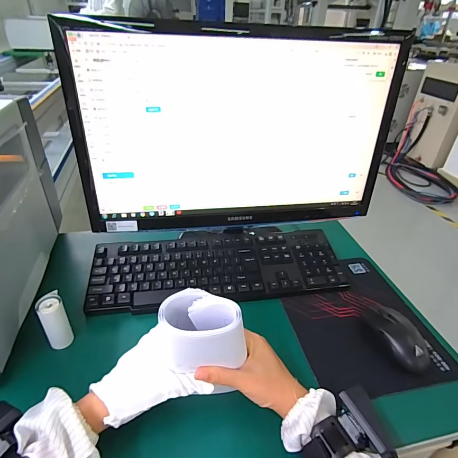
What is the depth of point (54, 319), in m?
0.44
